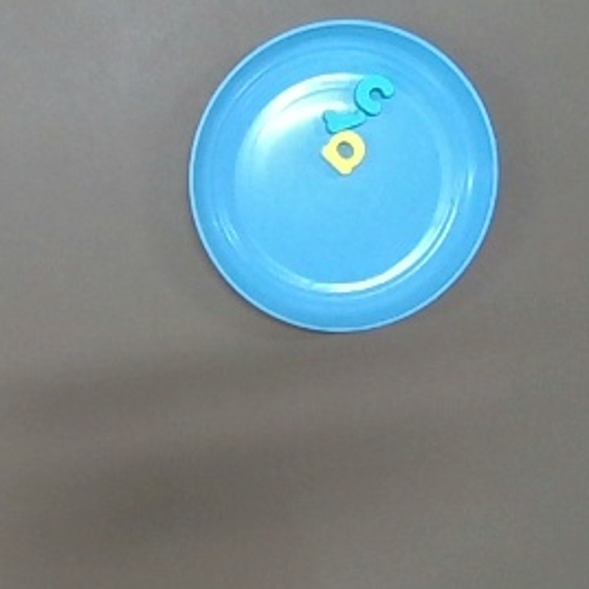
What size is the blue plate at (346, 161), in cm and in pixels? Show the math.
True span ~ 19.7 cm
Edge pixels: (233, 286), (454, 65)
Span in pixels = sqrt((454 - 233)**2 + (286 - 65)**2) = 313 px
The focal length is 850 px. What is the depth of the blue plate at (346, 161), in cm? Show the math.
Distance = focal length * true span / span in pixels = 850 * 19.7 / 313 = 53.5 cm
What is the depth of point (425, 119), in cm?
54.9
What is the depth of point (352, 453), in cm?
59.1
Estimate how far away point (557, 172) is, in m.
0.565
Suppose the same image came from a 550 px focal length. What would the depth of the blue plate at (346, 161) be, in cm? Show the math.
Distance = focal length * true span / span in pixels = 550 * 19.7 / 313 = 34.6 cm
